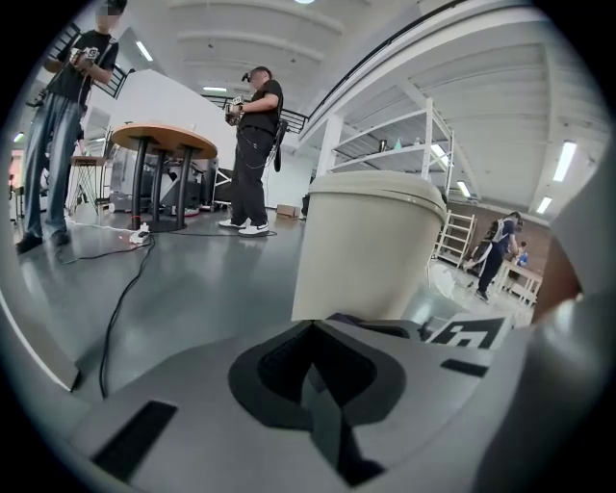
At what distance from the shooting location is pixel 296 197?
5.860m

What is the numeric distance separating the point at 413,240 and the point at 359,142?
2.466 meters

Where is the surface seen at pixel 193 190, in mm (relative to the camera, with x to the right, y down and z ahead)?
(-1561, -777, 1577)

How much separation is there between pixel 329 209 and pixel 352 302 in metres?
0.170

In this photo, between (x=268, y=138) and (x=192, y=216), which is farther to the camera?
(x=192, y=216)

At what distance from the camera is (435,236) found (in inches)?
7.61

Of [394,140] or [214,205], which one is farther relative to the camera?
[214,205]

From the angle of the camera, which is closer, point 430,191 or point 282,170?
point 430,191

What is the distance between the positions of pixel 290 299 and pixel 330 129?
317.3cm

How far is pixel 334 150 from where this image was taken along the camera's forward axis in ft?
8.125

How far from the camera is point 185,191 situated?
102.1 centimetres

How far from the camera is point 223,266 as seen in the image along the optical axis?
646 mm

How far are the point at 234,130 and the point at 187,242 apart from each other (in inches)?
125.66

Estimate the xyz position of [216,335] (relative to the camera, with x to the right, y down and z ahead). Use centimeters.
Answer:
(-23.5, 22.1, 29.5)

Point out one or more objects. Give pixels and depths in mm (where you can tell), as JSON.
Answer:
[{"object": "bin", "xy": [371, 246], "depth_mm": 204}, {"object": "round table", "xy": [159, 144]}]

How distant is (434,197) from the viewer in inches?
5.92

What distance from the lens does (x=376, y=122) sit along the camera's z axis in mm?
2450

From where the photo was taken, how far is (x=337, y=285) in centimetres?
25.4
